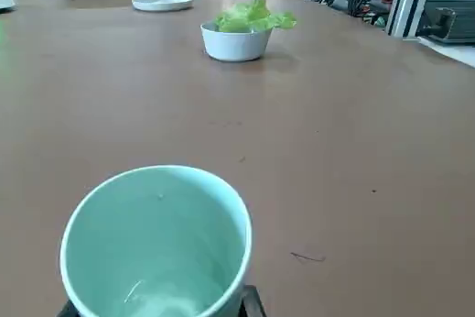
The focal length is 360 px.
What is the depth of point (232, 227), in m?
0.135
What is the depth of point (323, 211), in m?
0.260
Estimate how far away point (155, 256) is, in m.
0.165
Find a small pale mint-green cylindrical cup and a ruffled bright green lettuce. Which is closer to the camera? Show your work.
Small pale mint-green cylindrical cup: pixel (156, 246), depth ≈ 16.2 cm
Ruffled bright green lettuce: pixel (244, 17), depth ≈ 59.1 cm
Compare the depths: 16.2 < 59.1
Answer: small pale mint-green cylindrical cup
